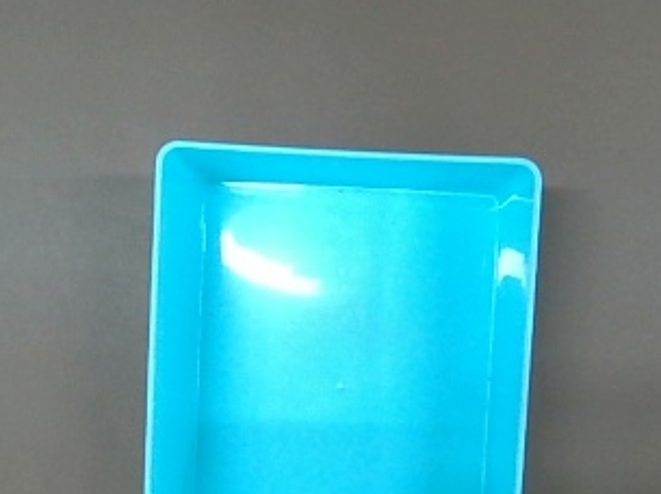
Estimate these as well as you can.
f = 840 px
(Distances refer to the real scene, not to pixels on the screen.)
Determine the distance from the spot at pixel (x=308, y=375) to the spot at pixel (x=568, y=321). Around 0.200 metres.
Estimate how far from the lens the spot at pixel (x=308, y=375) is. Around 0.628 metres.
The spot at pixel (x=571, y=113) — depth? Around 0.633 metres.
How far is the spot at pixel (x=206, y=50) from me, looking through this camera? Around 0.649 metres.
Estimate how far from the lens the spot at pixel (x=321, y=222) is. Around 0.637 metres.
In this picture, how far from the camera is the spot at pixel (x=70, y=248)? Around 0.644 metres.
Along the viewing direction, how far away is the spot at pixel (x=614, y=200)? Around 0.627 metres.
Taking depth into account, what's the distance between the spot at pixel (x=70, y=248) and the spot at pixel (x=571, y=113)? Around 0.386 metres.
